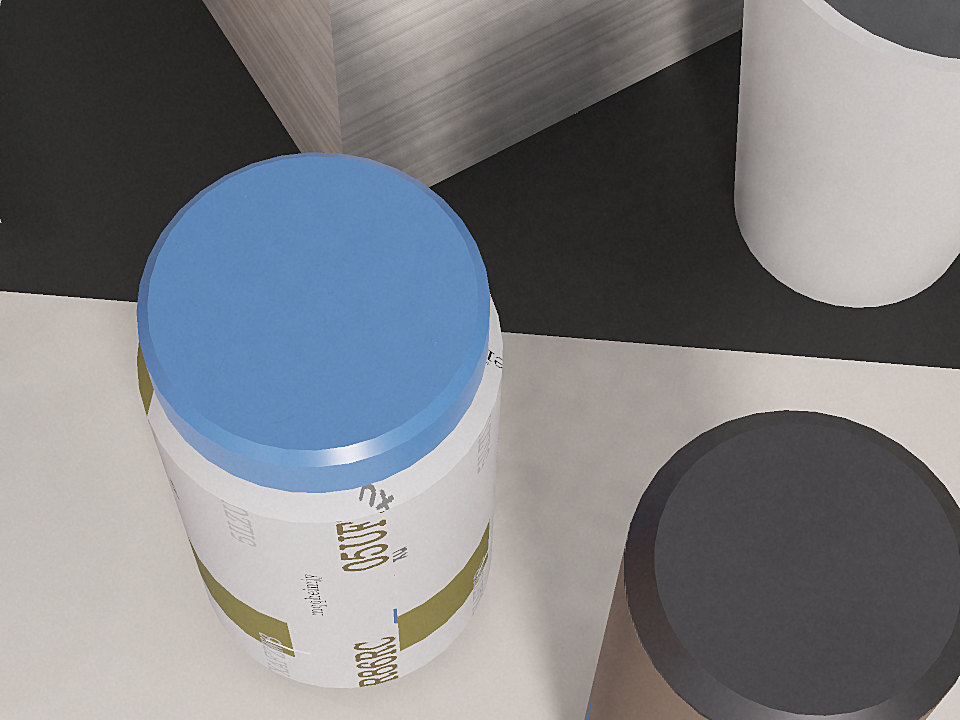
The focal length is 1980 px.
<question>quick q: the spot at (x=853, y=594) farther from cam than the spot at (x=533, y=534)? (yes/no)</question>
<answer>No.</answer>
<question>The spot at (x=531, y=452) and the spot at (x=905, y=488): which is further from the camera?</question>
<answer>The spot at (x=531, y=452).</answer>
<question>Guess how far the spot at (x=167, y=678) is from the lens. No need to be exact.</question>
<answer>0.42 m.</answer>
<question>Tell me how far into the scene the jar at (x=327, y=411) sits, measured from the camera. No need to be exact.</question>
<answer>0.31 m.</answer>
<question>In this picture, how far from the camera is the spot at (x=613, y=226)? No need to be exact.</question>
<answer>0.47 m.</answer>
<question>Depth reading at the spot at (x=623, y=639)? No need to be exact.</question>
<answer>0.30 m.</answer>
